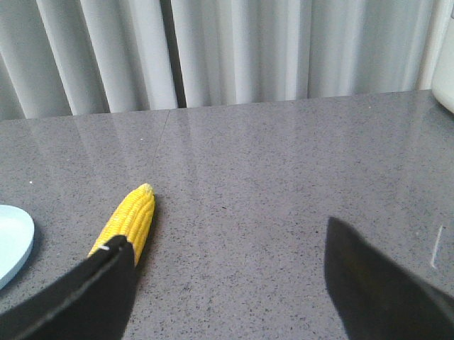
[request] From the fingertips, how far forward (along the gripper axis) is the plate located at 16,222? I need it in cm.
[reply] 30.5 cm.
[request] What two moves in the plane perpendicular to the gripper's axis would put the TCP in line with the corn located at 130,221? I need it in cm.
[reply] Left: 11.3 cm, down: 13.3 cm.
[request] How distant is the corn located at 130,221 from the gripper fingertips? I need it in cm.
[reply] 30.7 cm.
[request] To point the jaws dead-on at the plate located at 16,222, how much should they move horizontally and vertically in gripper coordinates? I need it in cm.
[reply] Left: 27.9 cm, down: 16.7 cm.
